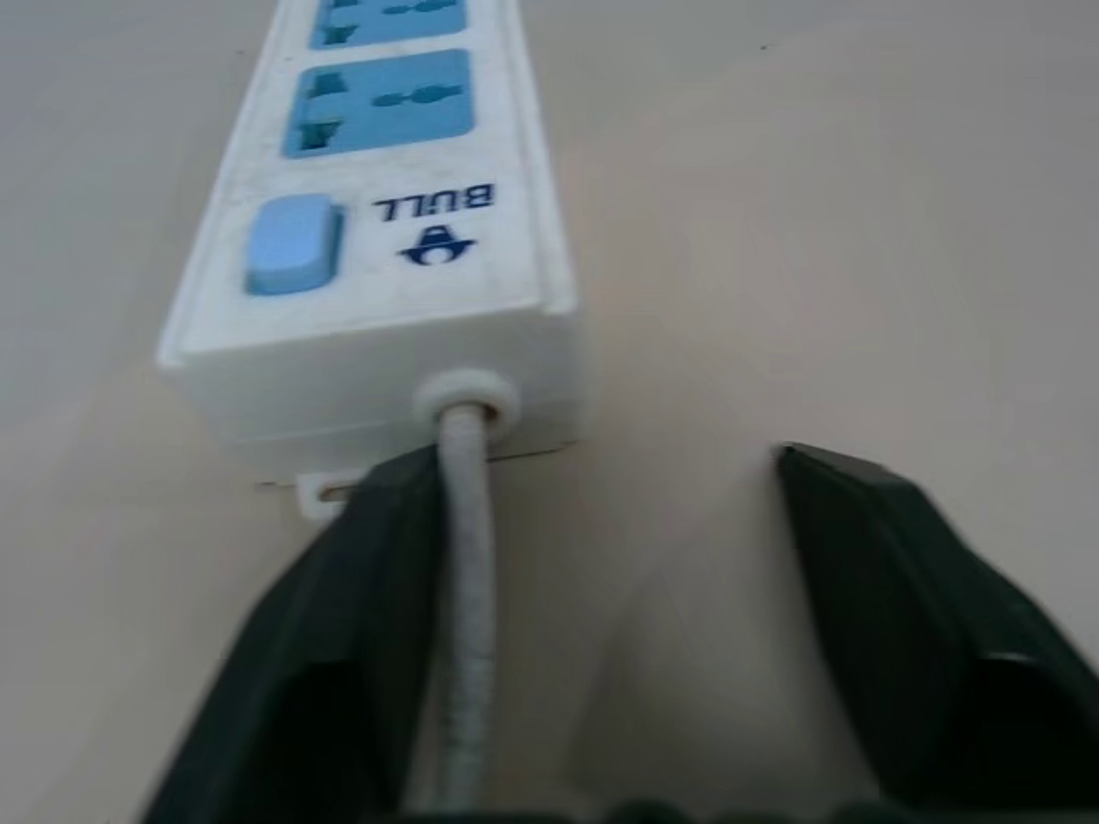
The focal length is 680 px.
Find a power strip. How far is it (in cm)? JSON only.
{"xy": [380, 273], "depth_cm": 9.1}
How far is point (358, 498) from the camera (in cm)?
8.7
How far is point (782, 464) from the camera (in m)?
0.108
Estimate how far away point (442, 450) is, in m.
0.097
